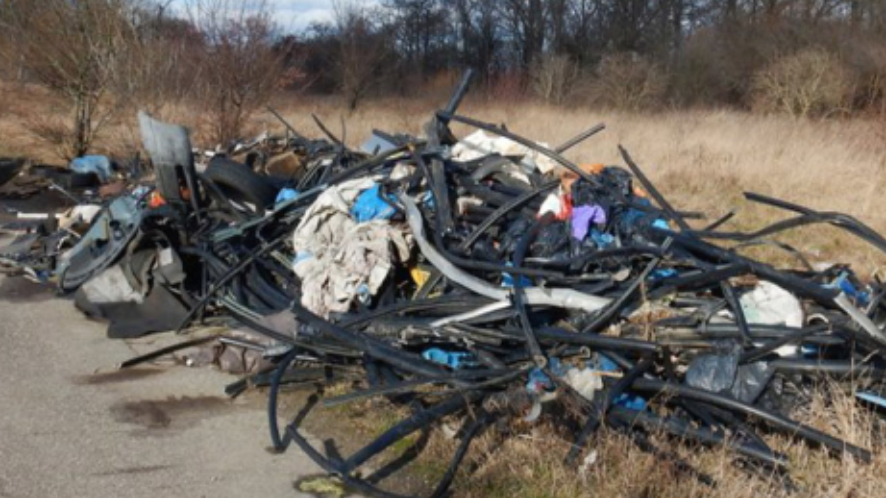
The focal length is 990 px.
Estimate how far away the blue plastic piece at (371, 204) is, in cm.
702.3
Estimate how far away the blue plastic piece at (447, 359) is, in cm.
544.5
